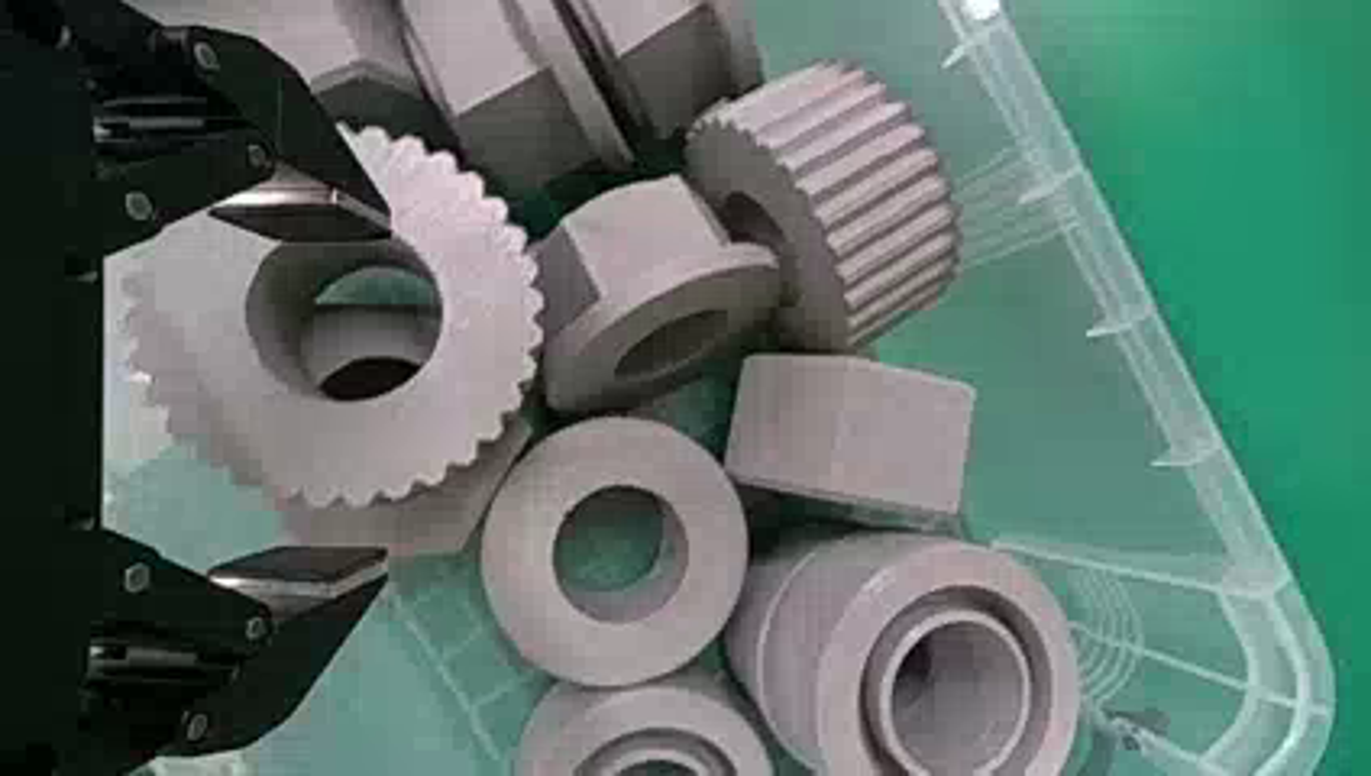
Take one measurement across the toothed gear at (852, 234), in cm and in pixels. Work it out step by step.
Actual size ≈ 9.4 cm
Edges: (767, 85), (900, 318)
Size in pixels = √((900 − 767)² + (318 − 85)²) = 268 px
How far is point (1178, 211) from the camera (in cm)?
40.2
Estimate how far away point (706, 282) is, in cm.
22.7
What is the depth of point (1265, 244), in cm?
41.2
